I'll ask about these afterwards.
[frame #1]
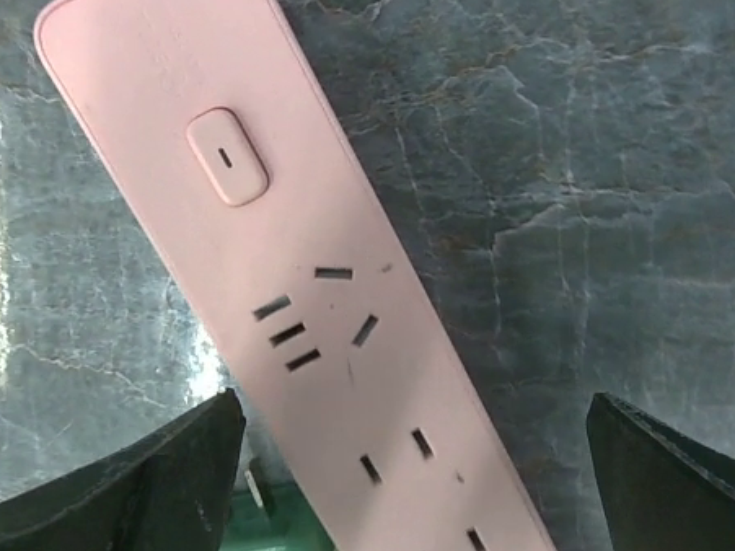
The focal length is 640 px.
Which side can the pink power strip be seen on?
Left

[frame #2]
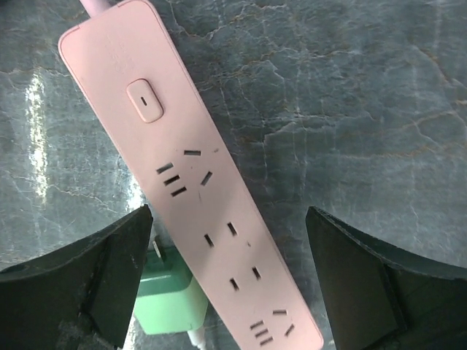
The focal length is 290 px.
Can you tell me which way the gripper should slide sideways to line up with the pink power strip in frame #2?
Left

